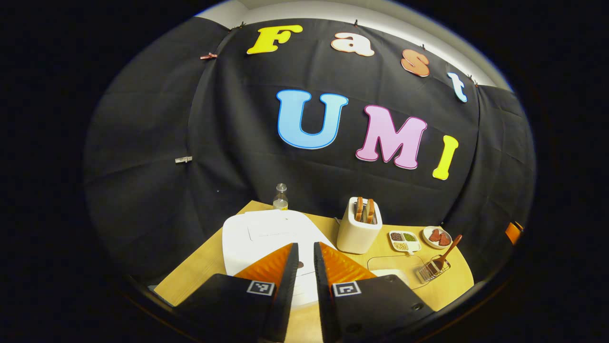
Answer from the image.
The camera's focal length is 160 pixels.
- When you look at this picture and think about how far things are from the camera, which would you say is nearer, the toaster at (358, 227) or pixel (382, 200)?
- the toaster at (358, 227)
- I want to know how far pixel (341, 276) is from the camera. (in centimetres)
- 7.4 cm
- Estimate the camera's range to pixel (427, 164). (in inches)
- 23.8 in
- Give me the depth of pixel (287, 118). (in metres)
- 0.628 m
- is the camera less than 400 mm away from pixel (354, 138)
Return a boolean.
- false
